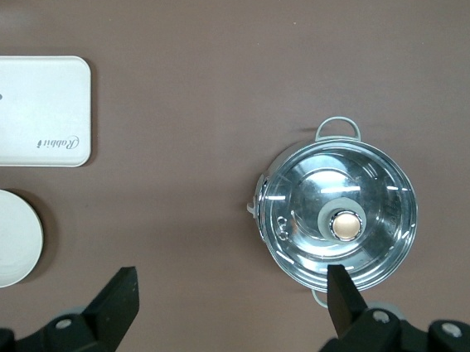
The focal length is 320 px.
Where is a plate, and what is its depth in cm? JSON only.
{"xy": [8, 238], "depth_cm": 64.9}
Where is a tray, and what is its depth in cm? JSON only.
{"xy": [36, 113], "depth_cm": 64.3}
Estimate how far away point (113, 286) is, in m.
0.13
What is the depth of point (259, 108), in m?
0.63
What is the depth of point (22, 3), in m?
0.64
